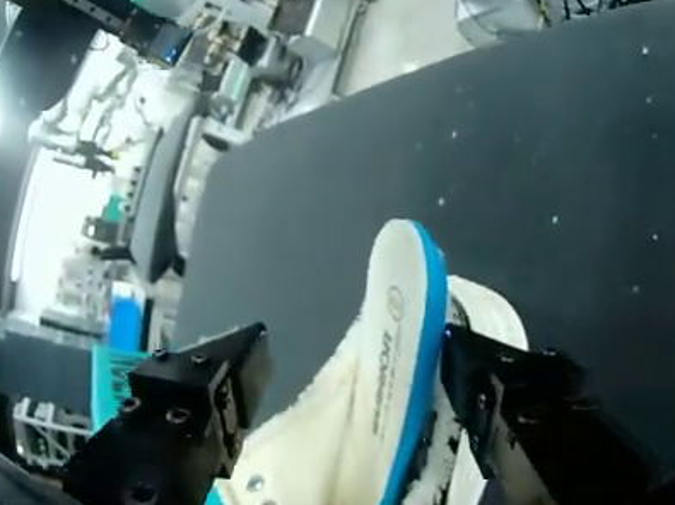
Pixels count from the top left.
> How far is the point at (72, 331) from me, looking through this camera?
~142.5 cm
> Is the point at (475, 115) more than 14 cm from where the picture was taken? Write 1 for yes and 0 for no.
1
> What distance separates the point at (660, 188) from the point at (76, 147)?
~156.8 cm
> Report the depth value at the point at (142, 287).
~126.3 cm
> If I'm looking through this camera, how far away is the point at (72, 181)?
~380.0 cm
